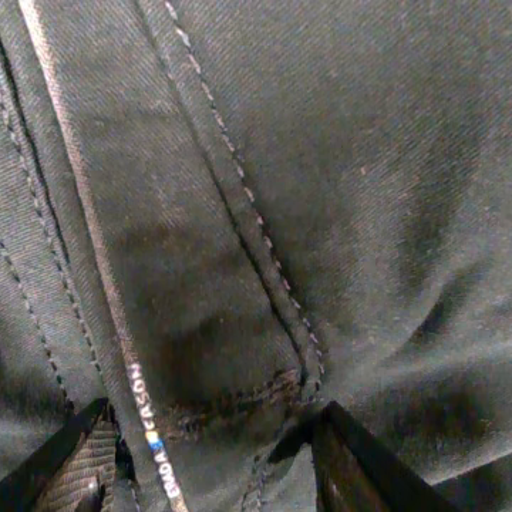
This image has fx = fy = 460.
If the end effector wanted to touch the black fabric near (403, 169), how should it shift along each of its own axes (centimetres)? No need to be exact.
right by 4 centimetres / up by 5 centimetres / forward by 2 centimetres
